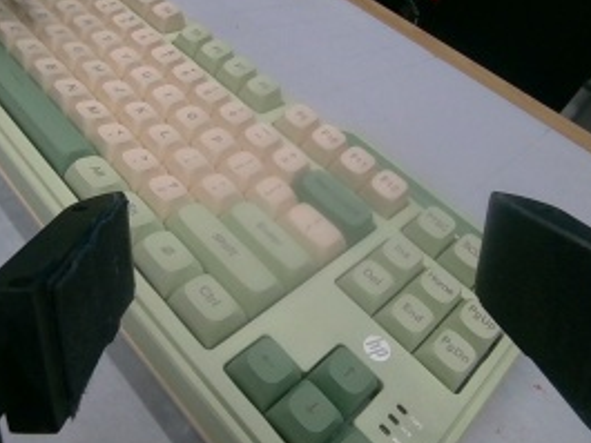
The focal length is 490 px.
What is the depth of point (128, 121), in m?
0.220
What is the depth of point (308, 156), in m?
0.235
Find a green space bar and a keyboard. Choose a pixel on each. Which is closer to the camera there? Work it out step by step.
Green space bar: pixel (52, 134), depth ≈ 20.0 cm
Keyboard: pixel (311, 332), depth ≈ 17.0 cm
Comparison: 17.0 < 20.0
Closer to the camera: keyboard
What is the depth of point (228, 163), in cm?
21.3
